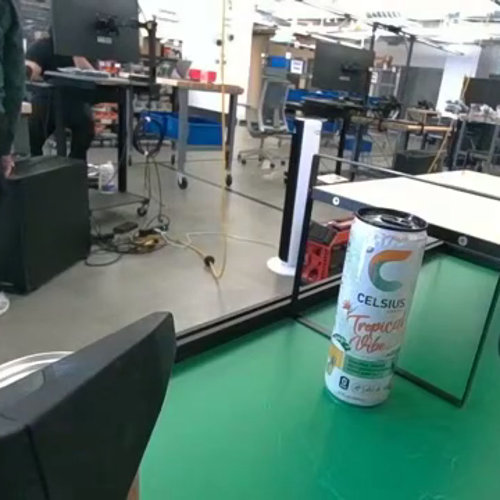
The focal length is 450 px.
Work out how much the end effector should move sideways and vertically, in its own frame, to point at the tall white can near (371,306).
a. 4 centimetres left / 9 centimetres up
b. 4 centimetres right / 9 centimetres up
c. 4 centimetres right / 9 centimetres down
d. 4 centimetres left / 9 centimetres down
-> c.
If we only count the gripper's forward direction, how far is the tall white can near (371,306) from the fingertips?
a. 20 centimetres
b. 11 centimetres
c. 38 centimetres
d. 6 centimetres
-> a.
